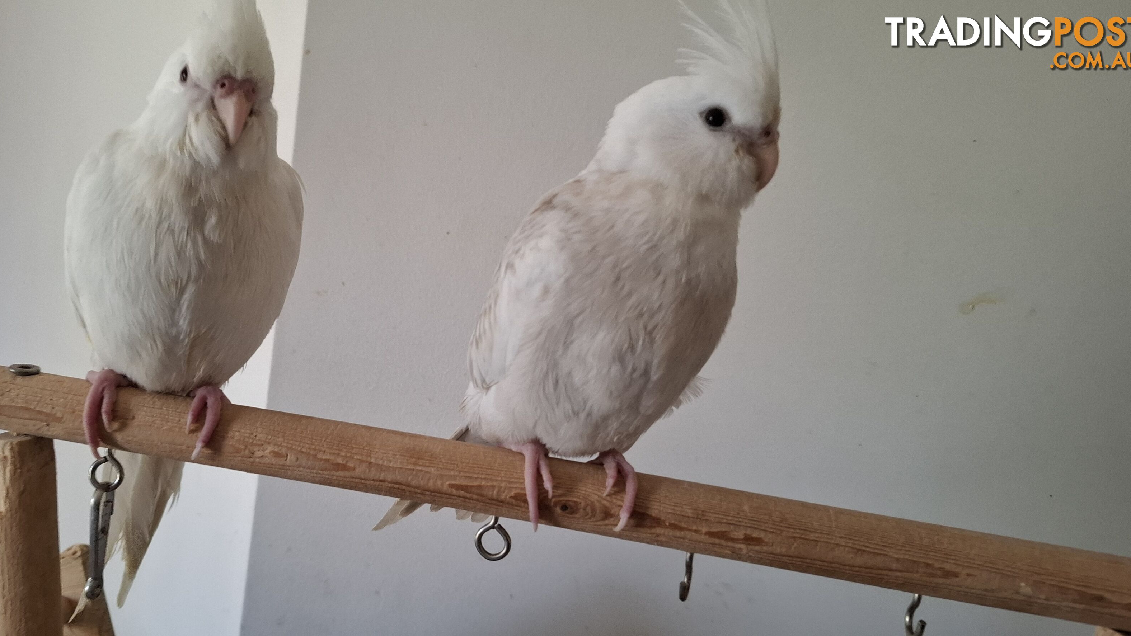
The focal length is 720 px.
1. What distance is the metal carabiner clip from the camera at in m?
0.215
2. Is it more than 0.4 m from the camera to the spot at [635, 272]? Reply YES or NO.
NO
3. Estimate how far from the lens the spot at [886, 119] is. Give it in m.
0.317
4. Where along the depth axis is the spot at [968, 16], counting from the camera in m?
0.313
5. Give the depth of the spot at [1071, 482] relative to the camera. Give it in m.
0.318
6. How far is the metal carabiner clip at [101, 521] away from the spot at [968, 16] in m?
0.392
7. dist the spot at [1071, 482] to the spot at [886, 119] in m?
0.180
